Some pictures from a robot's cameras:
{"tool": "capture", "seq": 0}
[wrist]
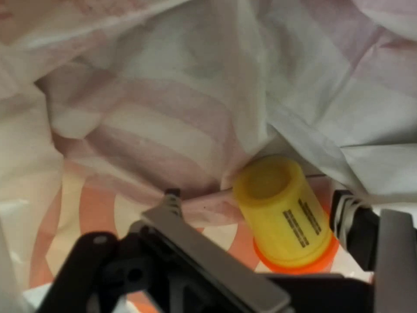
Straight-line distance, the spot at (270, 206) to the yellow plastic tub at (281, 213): 0.7 cm.
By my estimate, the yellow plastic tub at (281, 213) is 16.3 cm from the camera.
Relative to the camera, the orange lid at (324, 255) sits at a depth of 17.5 cm.
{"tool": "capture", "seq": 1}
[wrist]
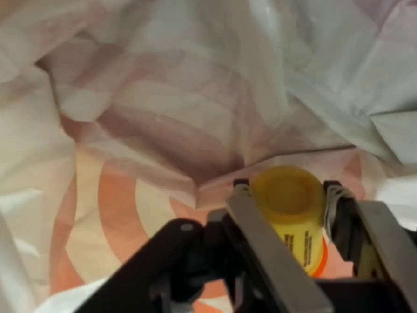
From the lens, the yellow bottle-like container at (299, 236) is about 15.1 cm away.
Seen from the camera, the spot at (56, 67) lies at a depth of 16.4 cm.
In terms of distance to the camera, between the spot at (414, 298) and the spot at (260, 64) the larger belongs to the spot at (260, 64).
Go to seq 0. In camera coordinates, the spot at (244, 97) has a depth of 14.6 cm.
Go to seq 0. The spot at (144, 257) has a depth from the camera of 10.8 cm.
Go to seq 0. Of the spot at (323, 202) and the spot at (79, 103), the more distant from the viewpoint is the spot at (323, 202).
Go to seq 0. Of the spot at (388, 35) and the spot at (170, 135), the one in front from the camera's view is the spot at (388, 35).
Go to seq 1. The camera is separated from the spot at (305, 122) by 17.1 cm.
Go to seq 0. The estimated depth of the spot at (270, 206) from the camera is 16.2 cm.
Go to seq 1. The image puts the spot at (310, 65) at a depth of 14.6 cm.
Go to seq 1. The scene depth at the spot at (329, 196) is 15.7 cm.
